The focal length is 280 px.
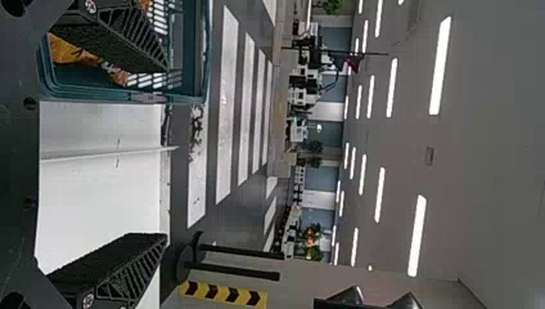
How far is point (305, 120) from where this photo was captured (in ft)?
32.451

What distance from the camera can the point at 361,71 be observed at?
10.307 m

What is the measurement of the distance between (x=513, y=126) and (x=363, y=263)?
19.633 feet

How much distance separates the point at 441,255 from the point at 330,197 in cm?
1136.2

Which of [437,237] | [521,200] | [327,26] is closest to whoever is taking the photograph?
[521,200]

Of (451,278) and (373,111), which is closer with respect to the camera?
(451,278)

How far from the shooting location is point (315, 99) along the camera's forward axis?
10110 mm

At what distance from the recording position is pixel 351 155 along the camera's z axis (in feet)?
37.498

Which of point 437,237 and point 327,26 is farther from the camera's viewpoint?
point 327,26

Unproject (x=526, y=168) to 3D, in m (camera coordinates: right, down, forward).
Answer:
(1.943, 0.113, 2.116)

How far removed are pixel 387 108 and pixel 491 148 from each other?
403.3 centimetres

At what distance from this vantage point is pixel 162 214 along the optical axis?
211.9 cm

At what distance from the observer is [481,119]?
107.72 inches

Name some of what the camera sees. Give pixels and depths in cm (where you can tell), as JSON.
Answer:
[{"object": "crate", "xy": [199, 58], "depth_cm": 45.5}, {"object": "orange bag", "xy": [73, 52]}]

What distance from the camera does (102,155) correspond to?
0.430 metres

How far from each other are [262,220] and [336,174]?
8470 mm

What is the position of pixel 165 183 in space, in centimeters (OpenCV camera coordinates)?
(-82.0, 23.1, 212.4)

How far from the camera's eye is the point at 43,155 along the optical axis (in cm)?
36.3
